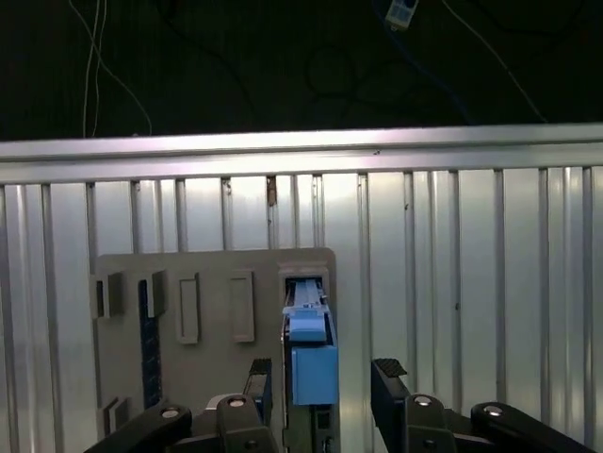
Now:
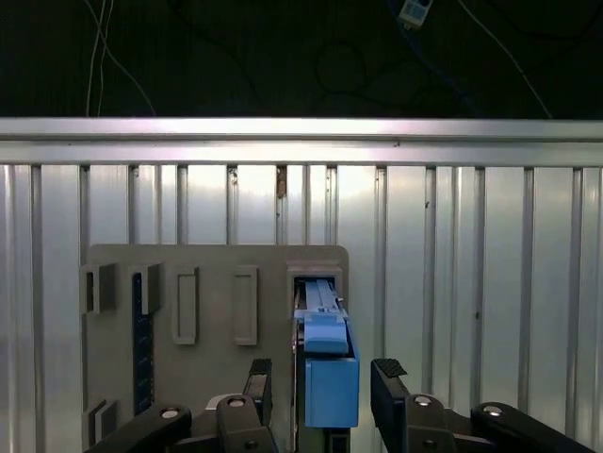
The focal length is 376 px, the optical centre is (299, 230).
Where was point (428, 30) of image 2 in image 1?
[414, 31]
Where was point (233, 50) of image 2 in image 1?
[224, 58]
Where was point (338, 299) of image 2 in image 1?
[322, 296]
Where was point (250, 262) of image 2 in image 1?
[245, 266]
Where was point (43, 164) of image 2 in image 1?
[52, 183]
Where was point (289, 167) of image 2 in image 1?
[278, 177]
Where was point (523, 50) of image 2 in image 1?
[507, 47]
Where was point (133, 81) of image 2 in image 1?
[128, 92]
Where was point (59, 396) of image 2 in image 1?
[75, 396]
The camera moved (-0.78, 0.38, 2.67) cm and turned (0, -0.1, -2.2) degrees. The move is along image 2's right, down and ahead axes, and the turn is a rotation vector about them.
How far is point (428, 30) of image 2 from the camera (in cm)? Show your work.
Same point in image 1: (414, 31)
Lens distortion: small
Corrected for the turn = (414, 31) rotated by (0, 0.1, 2.2) degrees = (422, 35)
Shift in x = 422 - 428 = -6 px, too small to triangulate
Depth ~ 110.3 cm
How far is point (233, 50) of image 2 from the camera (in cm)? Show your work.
Same point in image 1: (224, 58)
Lens distortion: small
Corrected for the turn = (224, 58) rotated by (0, 0.1, 2.2) degrees = (231, 55)
Shift in y = 55 - 50 = 5 px, too small to triangulate
Depth ~ 110.9 cm
